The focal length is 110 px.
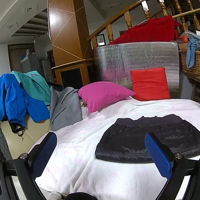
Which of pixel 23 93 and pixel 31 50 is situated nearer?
pixel 23 93

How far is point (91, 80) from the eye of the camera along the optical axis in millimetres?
1280

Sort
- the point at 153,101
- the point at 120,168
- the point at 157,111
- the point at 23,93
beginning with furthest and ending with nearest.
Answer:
the point at 153,101, the point at 157,111, the point at 23,93, the point at 120,168

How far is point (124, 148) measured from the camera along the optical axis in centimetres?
40.3

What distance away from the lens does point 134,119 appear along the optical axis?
0.715m

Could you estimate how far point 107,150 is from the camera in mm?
415

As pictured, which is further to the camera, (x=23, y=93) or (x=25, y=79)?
(x=25, y=79)

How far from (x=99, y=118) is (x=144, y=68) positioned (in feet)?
2.584

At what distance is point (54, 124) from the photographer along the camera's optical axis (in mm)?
763

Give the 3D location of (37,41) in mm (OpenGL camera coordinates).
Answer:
(-3061, 2941, -4158)

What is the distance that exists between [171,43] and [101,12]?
3687 mm

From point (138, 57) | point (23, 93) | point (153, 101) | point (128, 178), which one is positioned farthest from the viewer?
point (138, 57)

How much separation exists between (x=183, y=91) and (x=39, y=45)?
5.819m

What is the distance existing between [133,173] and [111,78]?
3.668 feet

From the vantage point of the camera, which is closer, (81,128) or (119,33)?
(81,128)

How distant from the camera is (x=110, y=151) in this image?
409 millimetres

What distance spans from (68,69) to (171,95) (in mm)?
1268

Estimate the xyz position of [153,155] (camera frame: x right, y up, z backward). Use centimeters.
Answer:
(5.3, -5.5, -8.9)

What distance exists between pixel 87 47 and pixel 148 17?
874 mm

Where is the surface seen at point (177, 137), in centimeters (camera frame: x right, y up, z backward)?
(35.1, -16.5, -37.5)

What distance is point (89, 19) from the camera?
3534 millimetres

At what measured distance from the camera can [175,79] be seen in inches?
41.38

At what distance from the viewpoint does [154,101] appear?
0.904 m
